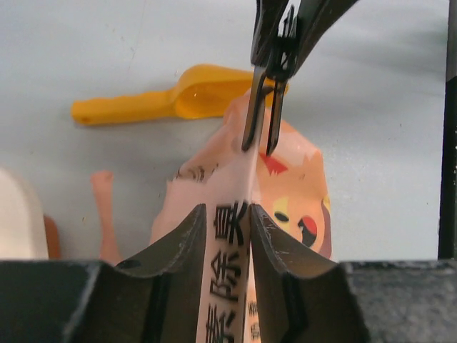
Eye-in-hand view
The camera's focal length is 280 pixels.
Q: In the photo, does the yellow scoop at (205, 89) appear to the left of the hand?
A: Yes
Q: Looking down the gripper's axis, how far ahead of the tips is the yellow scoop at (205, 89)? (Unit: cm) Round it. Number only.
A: 16
